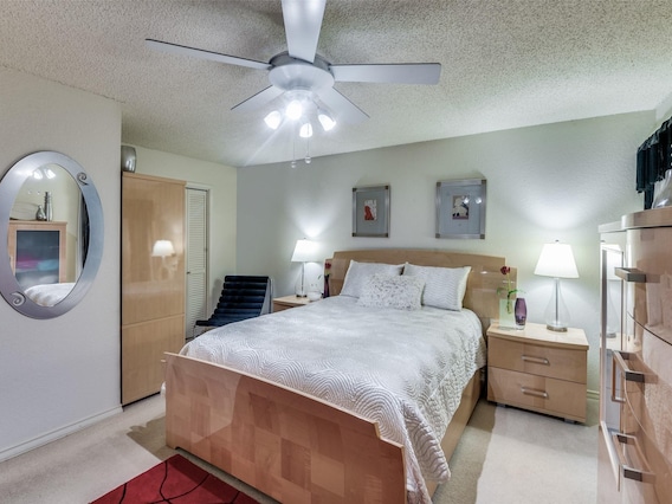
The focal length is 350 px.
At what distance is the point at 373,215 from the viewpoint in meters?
3.93

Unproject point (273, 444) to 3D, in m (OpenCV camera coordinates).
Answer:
(-0.30, 0.94, 1.70)

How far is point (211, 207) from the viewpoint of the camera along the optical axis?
4.84 metres

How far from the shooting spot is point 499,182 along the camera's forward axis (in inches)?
126

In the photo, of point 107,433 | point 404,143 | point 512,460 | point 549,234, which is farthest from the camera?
point 404,143

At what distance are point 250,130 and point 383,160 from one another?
145 cm

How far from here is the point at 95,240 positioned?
8.79ft

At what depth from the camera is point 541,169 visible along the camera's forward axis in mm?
3015

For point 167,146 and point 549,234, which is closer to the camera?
point 549,234

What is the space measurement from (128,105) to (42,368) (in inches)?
79.0

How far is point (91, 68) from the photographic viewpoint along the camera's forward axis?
2216 mm

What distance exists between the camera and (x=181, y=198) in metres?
3.38

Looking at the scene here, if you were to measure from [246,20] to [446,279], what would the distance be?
2.45m

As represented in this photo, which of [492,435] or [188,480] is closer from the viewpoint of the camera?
[188,480]

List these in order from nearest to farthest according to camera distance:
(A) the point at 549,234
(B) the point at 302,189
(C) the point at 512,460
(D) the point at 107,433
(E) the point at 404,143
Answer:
(C) the point at 512,460, (D) the point at 107,433, (A) the point at 549,234, (E) the point at 404,143, (B) the point at 302,189

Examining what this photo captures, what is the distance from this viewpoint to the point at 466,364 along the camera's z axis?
236 centimetres

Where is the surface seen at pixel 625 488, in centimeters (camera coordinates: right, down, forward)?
(86, 70, 99)

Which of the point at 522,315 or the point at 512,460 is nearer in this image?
the point at 512,460

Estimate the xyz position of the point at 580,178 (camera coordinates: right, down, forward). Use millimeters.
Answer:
(2082, -628, 2856)

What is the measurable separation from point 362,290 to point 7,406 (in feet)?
8.46

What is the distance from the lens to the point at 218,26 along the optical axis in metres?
1.74

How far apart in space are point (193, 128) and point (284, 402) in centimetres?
277

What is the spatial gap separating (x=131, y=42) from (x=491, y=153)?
2908 millimetres
